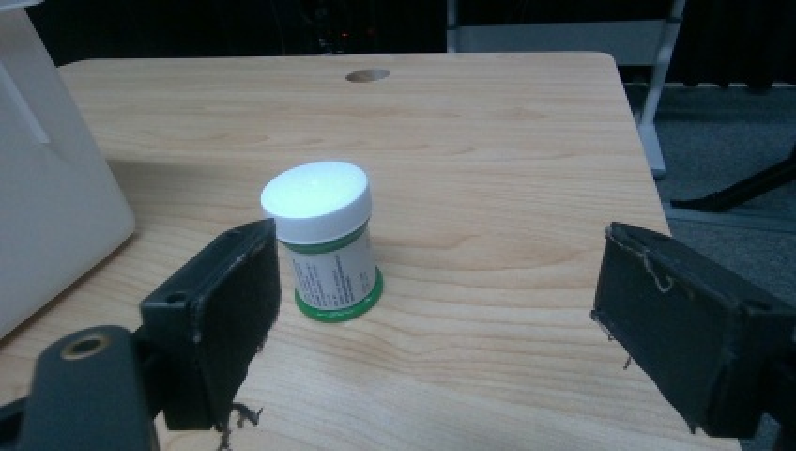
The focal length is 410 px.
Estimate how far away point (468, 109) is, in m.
0.34
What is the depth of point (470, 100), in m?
0.36
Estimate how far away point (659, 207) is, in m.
0.21
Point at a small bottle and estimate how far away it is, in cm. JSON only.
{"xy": [316, 196], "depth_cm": 14.8}
